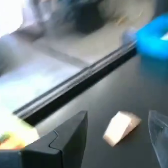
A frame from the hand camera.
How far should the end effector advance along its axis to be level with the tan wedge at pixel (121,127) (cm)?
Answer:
Estimated 13.8 centimetres.
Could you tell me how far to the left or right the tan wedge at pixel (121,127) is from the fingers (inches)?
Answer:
Roughly 0.6 inches right for the tan wedge at pixel (121,127).
